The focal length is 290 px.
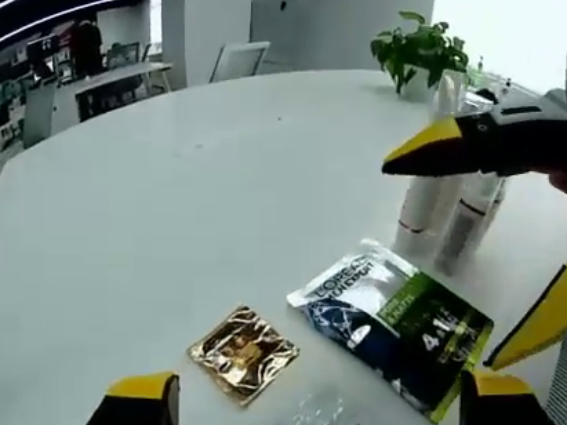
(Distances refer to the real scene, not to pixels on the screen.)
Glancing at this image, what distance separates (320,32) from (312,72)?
1950mm

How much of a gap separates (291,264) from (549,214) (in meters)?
0.482

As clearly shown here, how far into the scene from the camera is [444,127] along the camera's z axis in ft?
0.456

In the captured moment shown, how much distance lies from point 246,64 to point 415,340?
1.390 metres

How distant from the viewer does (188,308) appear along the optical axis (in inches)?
9.19

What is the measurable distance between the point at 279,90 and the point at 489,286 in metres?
0.820

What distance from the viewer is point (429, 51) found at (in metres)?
0.769

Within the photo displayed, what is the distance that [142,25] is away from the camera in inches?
161.84

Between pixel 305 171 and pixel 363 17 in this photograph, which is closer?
pixel 305 171

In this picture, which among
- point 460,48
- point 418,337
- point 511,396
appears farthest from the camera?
point 460,48

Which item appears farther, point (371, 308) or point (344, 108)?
point (344, 108)

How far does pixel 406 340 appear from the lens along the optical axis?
0.654 feet

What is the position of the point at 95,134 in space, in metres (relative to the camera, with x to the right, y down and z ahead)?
(-0.498, -0.217, 0.636)

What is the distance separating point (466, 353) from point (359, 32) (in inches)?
116.90

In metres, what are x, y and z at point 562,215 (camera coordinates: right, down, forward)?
(0.526, -0.012, 0.364)

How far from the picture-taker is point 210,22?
2323mm

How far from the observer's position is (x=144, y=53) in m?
3.460

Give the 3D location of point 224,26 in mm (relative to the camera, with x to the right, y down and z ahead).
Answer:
(-631, -1861, 2447)

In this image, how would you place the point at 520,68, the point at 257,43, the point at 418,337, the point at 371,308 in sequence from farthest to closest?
the point at 520,68 → the point at 257,43 → the point at 371,308 → the point at 418,337

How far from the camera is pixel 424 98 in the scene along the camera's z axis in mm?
910

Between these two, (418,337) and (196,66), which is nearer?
(418,337)

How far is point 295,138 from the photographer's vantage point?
533 millimetres

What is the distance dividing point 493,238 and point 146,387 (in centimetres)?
39.5
